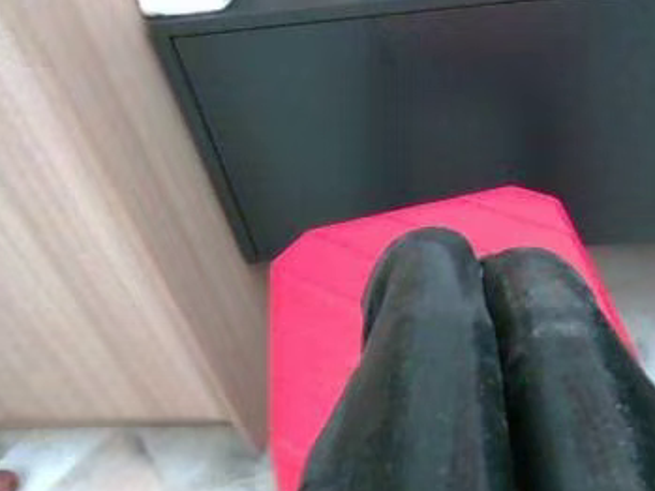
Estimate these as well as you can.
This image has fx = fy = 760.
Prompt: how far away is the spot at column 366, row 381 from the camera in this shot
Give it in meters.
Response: 0.065 m.

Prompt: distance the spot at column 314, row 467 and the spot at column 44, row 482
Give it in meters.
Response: They're about 1.144 m apart.

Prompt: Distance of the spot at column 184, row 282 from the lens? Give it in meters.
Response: Looks like 0.861 m.

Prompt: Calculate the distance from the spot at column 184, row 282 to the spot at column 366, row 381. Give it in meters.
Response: Around 0.813 m.

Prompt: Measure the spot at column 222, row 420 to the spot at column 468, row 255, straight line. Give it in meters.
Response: Somewhere around 0.941 m.

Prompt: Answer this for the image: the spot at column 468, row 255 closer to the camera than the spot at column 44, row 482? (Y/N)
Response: Y

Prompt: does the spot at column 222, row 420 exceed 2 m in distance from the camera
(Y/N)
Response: N

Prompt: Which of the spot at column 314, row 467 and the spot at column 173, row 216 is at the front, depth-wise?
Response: Going with the spot at column 314, row 467.

